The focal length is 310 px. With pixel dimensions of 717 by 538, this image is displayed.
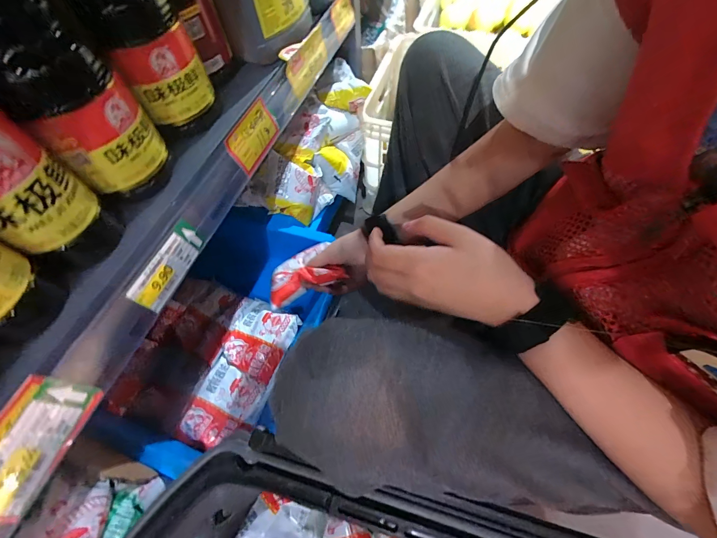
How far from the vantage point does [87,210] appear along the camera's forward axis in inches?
11.14

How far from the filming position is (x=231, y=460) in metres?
0.27

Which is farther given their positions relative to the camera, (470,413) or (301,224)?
(301,224)

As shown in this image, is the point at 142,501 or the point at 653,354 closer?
the point at 653,354

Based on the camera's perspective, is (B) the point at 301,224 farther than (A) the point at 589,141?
Yes

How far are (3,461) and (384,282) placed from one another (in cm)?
31.3

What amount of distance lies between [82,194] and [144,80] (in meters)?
0.14

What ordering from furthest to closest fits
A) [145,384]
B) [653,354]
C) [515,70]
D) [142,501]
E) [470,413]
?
[145,384] > [142,501] > [515,70] > [653,354] > [470,413]

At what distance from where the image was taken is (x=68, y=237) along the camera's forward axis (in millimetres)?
272

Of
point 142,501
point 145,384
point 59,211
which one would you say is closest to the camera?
point 59,211

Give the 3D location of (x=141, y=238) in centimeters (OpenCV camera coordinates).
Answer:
(-22.1, -3.1, 31.8)

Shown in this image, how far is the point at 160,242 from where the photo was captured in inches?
12.58

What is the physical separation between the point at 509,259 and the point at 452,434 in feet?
0.42

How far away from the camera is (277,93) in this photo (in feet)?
1.46

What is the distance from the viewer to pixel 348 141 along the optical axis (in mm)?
653

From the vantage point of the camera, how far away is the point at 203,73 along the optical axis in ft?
1.21

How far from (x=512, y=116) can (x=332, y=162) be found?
14.36 inches

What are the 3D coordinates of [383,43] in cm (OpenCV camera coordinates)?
(5.9, -53.1, 73.6)

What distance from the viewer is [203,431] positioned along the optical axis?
18.91 inches

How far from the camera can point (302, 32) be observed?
49.1 cm

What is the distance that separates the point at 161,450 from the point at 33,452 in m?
0.20

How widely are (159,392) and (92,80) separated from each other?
45.6 cm

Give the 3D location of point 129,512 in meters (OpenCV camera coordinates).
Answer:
(-0.248, 0.263, 0.338)
